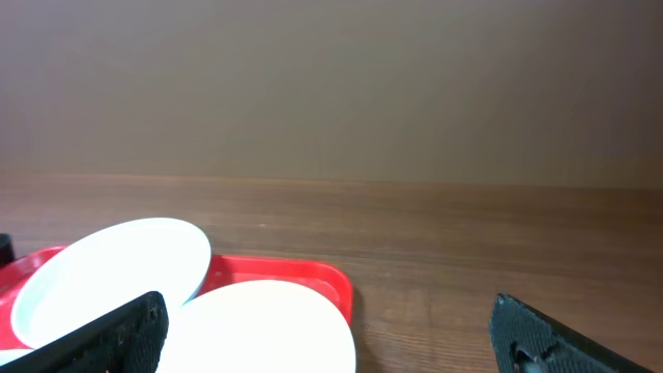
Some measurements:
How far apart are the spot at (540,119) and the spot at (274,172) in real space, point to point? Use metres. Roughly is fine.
0.47 m.
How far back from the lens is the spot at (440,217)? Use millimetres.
510 mm.
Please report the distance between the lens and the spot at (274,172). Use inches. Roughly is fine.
26 in.
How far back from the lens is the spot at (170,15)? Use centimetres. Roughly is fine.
55 cm.
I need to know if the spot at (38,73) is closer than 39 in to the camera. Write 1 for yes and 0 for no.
1
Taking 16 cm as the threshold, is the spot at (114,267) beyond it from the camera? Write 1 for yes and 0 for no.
1
